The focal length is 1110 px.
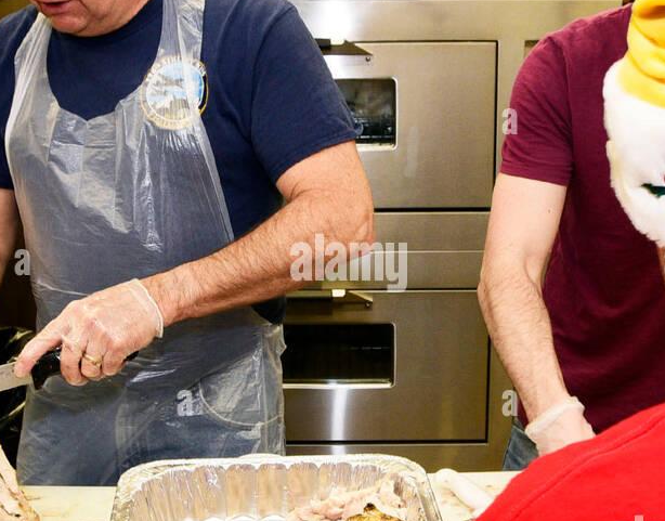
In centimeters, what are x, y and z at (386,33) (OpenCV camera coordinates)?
(18, -77, 380)

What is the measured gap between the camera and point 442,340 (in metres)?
3.93

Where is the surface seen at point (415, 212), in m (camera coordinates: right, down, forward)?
(0.29, -0.16, 3.87)

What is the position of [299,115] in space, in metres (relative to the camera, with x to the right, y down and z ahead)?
(-0.07, -0.29, 2.28)

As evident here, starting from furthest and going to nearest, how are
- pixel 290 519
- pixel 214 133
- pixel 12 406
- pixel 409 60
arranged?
pixel 409 60, pixel 12 406, pixel 214 133, pixel 290 519

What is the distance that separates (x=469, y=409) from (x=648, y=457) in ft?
10.4

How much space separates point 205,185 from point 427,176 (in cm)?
162

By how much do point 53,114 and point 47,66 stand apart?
0.41 feet

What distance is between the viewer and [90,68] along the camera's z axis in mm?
2386

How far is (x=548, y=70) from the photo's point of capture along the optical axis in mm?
2233

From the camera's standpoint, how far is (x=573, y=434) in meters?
1.91

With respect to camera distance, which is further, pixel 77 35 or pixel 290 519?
pixel 77 35

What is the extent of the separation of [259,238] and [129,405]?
52 cm

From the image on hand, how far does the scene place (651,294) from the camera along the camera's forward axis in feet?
7.25

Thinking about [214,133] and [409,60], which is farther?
[409,60]

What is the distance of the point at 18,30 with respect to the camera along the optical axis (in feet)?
8.24

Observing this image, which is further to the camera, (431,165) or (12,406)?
(431,165)

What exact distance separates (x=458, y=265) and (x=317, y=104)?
170 centimetres

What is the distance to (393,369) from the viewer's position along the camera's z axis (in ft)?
13.0

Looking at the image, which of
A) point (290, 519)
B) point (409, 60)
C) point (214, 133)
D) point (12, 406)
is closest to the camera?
point (290, 519)

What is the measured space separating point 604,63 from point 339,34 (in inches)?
68.0

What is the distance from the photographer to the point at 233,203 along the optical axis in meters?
2.40

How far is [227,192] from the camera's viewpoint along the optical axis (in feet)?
7.87
